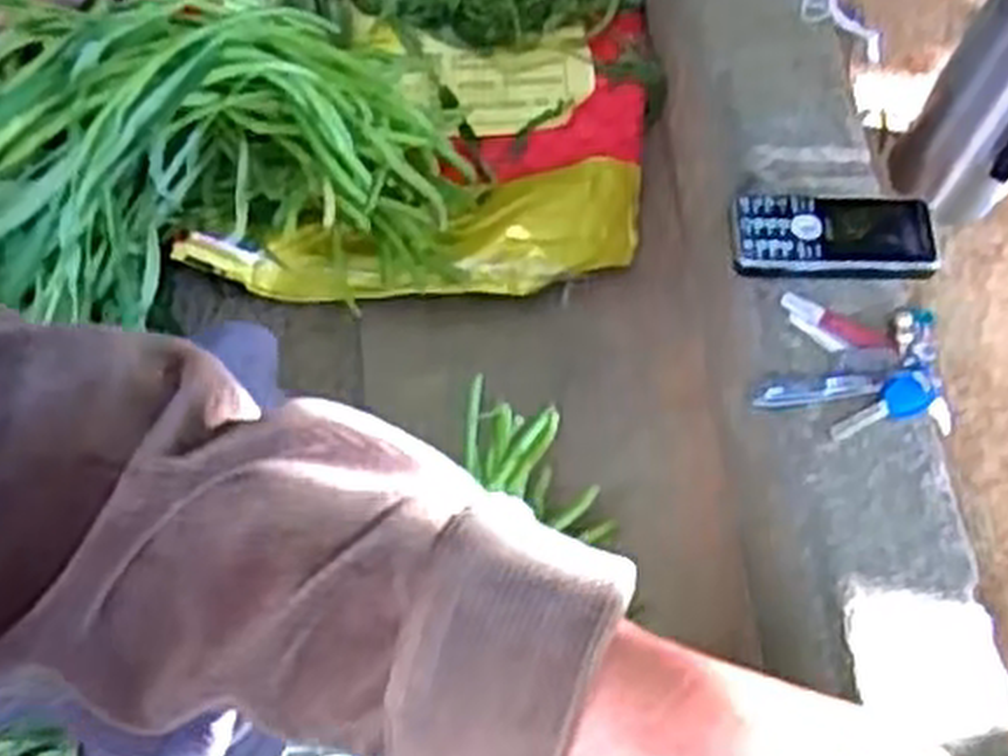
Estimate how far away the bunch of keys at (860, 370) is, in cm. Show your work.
Endpoints: (751, 398), (945, 397)
True size ≈ 11.6 cm
Apparent size = √((945 − 751)² + (398 − 397)²) = 194 px
Focal length ≈ 1250 px
Distance from the camera = focal length × true size ÷ apparent size = 1250 × 11.6 ÷ 194 = 74.7 cm
